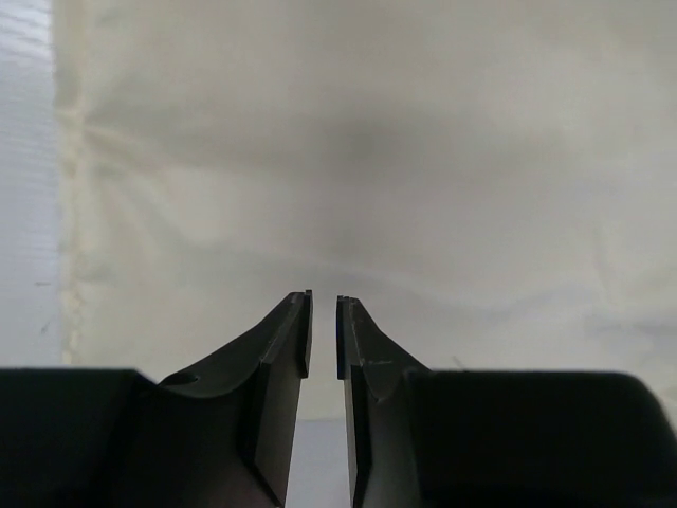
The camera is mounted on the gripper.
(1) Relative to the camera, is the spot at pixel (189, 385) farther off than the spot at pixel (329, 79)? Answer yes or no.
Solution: no
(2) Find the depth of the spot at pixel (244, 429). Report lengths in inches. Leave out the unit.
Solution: 2.5
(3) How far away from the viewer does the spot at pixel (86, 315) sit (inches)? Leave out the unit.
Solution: 7.9
